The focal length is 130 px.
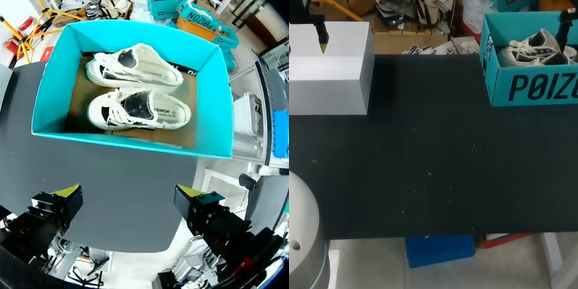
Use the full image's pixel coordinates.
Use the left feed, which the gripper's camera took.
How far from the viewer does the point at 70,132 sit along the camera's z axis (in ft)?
1.01

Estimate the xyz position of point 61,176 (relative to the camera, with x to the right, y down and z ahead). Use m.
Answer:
(-0.247, 0.100, 0.317)

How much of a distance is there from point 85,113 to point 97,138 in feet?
0.47

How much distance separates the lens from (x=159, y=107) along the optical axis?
0.32 m

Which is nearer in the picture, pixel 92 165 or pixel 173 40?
pixel 173 40

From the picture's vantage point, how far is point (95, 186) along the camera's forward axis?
1.097 ft

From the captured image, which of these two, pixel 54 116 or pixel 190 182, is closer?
pixel 54 116

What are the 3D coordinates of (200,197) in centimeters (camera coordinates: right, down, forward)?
(4.2, 3.9, 8.2)

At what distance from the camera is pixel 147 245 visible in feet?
1.20

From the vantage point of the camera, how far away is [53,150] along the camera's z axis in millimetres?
311

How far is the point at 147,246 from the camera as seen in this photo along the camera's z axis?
0.37 m

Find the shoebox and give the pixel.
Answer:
(117, 141)

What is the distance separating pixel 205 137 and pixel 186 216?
10.87 inches

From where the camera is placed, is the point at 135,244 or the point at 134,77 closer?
the point at 134,77

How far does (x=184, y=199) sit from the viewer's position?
96mm

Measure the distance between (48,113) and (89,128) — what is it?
126mm

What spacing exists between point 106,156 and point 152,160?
130mm

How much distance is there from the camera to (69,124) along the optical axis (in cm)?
30.7
